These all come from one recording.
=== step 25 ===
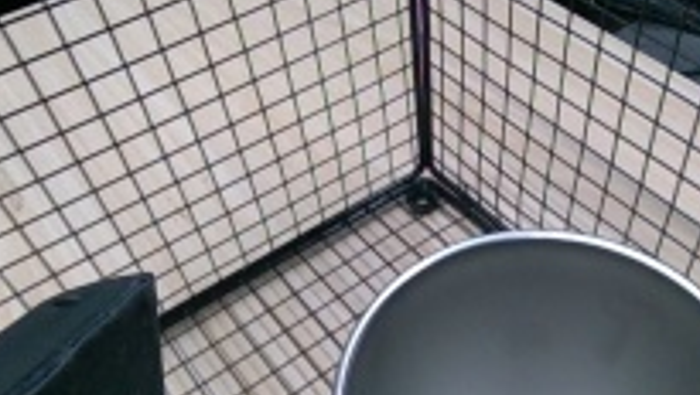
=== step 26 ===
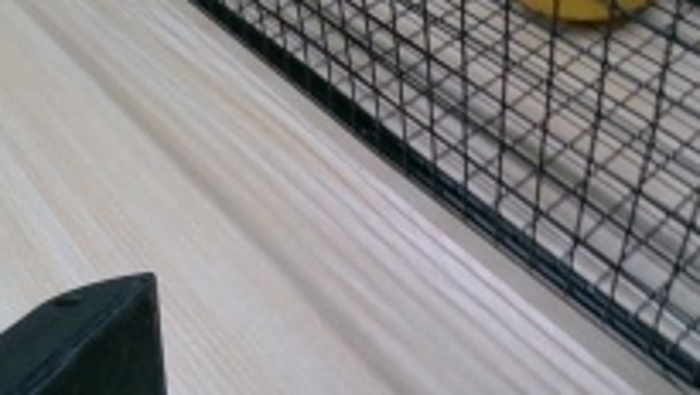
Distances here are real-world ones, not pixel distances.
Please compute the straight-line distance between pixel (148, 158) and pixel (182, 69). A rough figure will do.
5 cm

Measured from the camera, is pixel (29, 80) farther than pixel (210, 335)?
Yes

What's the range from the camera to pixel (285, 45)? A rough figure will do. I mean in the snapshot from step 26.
28 cm

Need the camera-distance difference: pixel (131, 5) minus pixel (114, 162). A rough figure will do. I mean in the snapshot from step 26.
6 cm

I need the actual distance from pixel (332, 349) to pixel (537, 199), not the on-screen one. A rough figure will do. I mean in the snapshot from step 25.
11 cm

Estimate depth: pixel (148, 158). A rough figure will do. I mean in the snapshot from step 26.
26 cm

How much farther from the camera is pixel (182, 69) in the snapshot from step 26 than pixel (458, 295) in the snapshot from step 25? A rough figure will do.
12 cm

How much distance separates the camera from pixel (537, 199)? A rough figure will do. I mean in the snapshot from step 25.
33 cm

